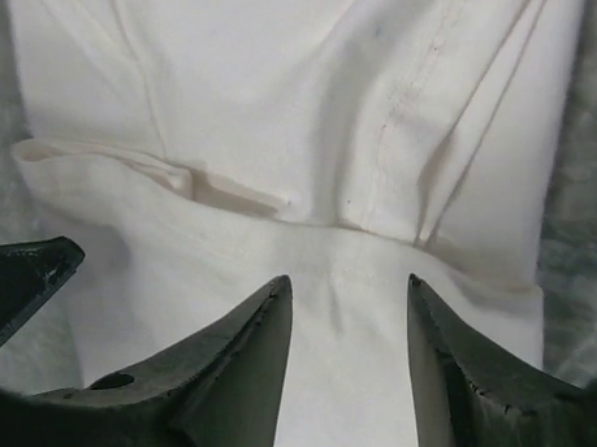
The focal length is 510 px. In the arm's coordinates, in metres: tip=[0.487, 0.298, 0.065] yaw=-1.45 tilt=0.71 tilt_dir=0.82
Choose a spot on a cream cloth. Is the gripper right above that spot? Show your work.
Cream cloth: pixel (316, 98)
Going straight down, the gripper lands at: (396, 250)
Error right in the picture ~ -0.024 m
Error up in the picture ~ 0.050 m
Picture right, in the arm's axes = (cos(yaw), sin(yaw)) = (cos(-1.45), sin(-1.45)) = (0.121, -0.993)
Picture up, in the arm's axes = (-sin(yaw), cos(yaw)) = (0.993, 0.121)
Move = error right * picture right + error up * picture up = -0.024 * (0.121, -0.993) + 0.050 * (0.993, 0.121) = (0.047, 0.030) m
Target = tip + move = (0.487, 0.298) + (0.047, 0.030) = (0.534, 0.328) m
Distance to move = sqrt(0.047**2 + 0.030**2) = 0.056 m
Lined up (within 0.02 m)? 0.056 >= 0.02, so no
